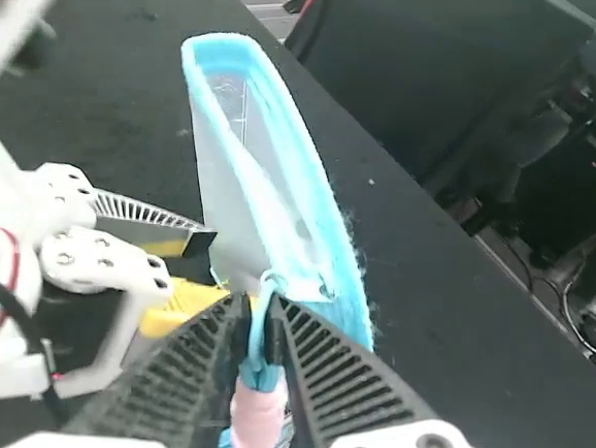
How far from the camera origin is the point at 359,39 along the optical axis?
698mm

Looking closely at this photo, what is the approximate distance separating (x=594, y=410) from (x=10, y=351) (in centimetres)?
46.5

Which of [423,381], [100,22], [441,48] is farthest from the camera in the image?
[441,48]

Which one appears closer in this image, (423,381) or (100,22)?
(423,381)

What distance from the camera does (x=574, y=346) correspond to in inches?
17.82

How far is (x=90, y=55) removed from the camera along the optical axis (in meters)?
0.438

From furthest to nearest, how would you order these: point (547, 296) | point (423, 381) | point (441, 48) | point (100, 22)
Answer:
point (547, 296), point (441, 48), point (100, 22), point (423, 381)

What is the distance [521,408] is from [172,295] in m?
0.350

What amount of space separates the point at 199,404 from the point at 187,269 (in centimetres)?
26.3

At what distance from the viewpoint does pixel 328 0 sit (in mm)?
701

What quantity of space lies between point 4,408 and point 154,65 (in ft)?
1.086

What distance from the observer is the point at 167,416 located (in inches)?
3.36

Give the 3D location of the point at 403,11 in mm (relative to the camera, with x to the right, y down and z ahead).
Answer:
(144, -289, 644)

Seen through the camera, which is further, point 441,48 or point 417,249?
point 441,48

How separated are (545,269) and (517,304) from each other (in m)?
1.302

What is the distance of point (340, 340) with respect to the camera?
4.25 inches

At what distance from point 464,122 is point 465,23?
0.134 m

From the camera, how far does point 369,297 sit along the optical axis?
1.298ft

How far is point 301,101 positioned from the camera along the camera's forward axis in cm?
51.7

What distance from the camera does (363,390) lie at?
0.305 feet

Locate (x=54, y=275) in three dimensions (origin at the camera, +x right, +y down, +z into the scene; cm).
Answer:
(-6.7, 1.4, 12.7)

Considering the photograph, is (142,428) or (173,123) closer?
(142,428)

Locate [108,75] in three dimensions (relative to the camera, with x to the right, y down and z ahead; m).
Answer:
(-0.175, -0.137, 0.432)
